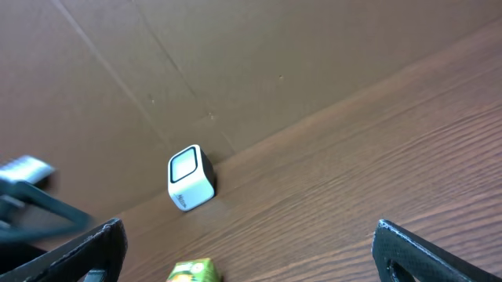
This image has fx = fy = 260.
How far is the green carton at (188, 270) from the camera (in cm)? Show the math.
Actual size ≈ 5.4 cm
Opposite edges: (173, 270), (216, 270)
Size in pixels = 216 - 173 = 43 px
Distance from the camera = focal length · actual size / size in pixels = 260 · 5.4 / 43 = 32.7 cm
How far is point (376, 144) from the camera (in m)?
0.407
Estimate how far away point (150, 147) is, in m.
0.685
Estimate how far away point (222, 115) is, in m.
0.635
